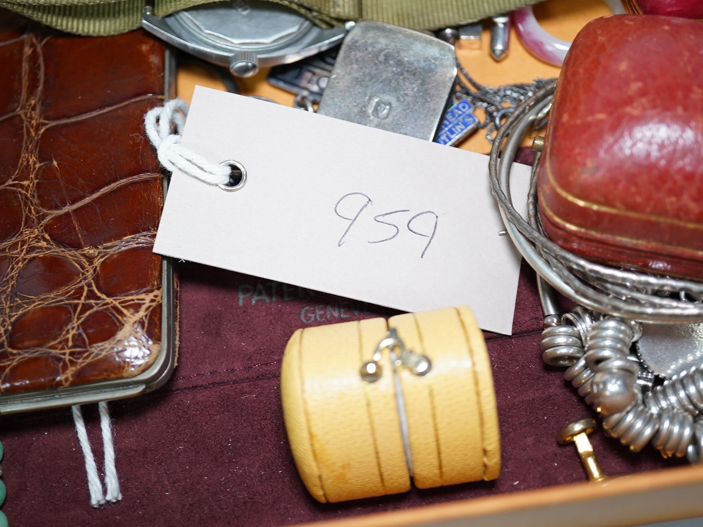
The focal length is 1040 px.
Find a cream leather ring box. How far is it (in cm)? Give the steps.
Pixel: (391, 405)
Endpoints: (285, 415), (494, 394)
Size in pixels = √((494 − 285)² + (415 − 394)²) = 210 px
Physical size ≈ 4.1 cm
Depth = focal length × physical size / size in pixels = 1040 × 4.1 / 210 = 20.3 cm
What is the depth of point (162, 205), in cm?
23.4
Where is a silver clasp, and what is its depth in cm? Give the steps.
Pixel: (395, 358)
Endpoints: (361, 365), (427, 356)
Size in pixels = √((427 − 361)² + (365 − 356)²) = 67 px
Physical size ≈ 1.3 cm
Depth = focal length × physical size / size in pixels = 1040 × 1.3 / 67 = 20.2 cm
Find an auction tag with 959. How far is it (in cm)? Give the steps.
Pixel: (343, 211)
Endpoints: (176, 172), (519, 257)
Size in pixels = √((519 − 176)² + (257 − 172)²) = 353 px
Physical size ≈ 7.9 cm
Depth = focal length × physical size / size in pixels = 1040 × 7.9 / 353 = 23.3 cm
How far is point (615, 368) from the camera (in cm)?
20.5
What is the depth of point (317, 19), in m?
0.258
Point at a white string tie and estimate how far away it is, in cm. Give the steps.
Pixel: (90, 457)
Endpoints: (97, 404), (107, 500)
Size in pixels = √((107 − 97)² + (500 − 404)²) = 97 px
Physical size ≈ 2.1 cm
Depth = focal length × physical size / size in pixels = 1040 × 2.1 / 97 = 22.5 cm
